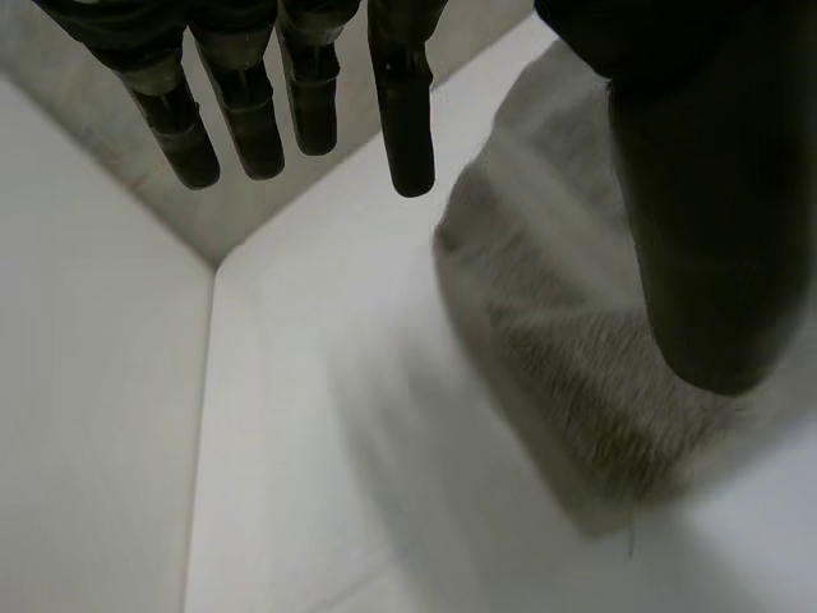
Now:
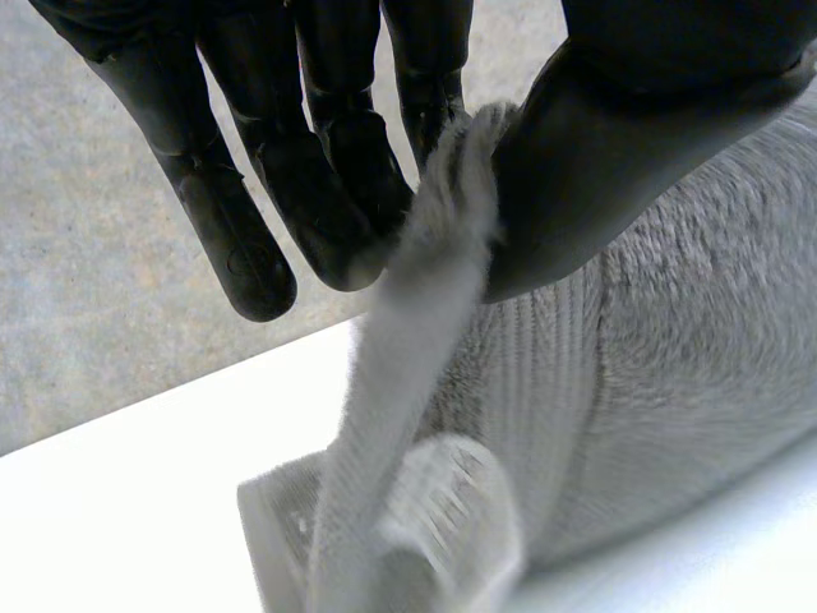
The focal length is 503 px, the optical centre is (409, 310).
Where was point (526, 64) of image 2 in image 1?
out of view
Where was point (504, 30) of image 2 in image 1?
out of view
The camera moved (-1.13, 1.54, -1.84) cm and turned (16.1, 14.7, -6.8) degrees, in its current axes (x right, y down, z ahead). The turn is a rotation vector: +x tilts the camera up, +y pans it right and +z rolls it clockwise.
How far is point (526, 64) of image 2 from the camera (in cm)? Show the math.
In image 1: out of view, so can't triangulate
Depth by eye ≈ 81.9 cm
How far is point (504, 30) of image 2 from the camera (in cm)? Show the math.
In image 1: out of view, so can't triangulate
Depth by eye ≈ 78.9 cm
